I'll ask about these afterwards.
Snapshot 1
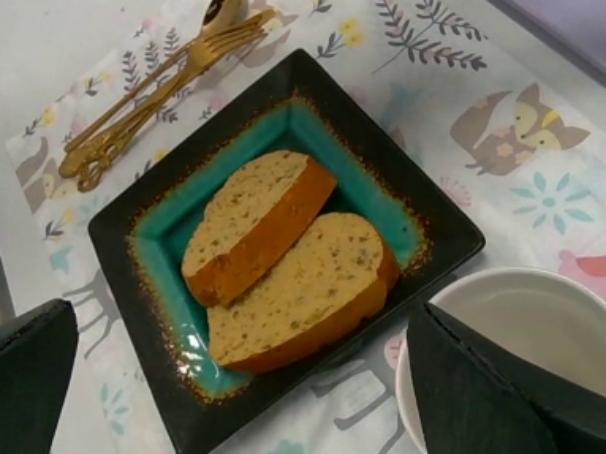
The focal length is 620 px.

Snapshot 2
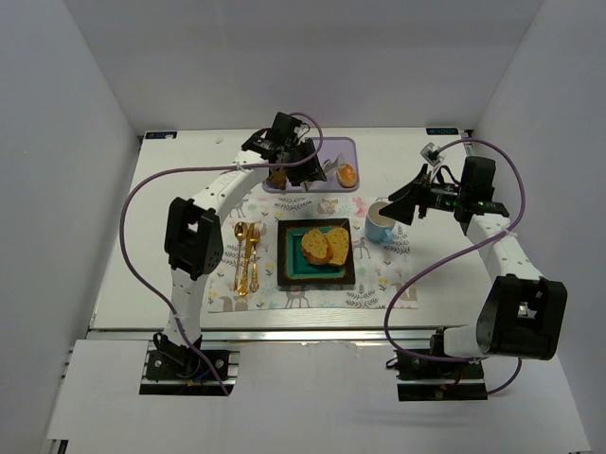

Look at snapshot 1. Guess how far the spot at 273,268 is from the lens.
355 millimetres.
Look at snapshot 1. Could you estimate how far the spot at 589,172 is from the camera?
341 millimetres.
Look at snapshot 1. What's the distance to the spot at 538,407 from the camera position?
90 millimetres.
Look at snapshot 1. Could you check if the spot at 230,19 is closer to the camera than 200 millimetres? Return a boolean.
False
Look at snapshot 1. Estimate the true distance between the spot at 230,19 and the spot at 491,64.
220 millimetres.
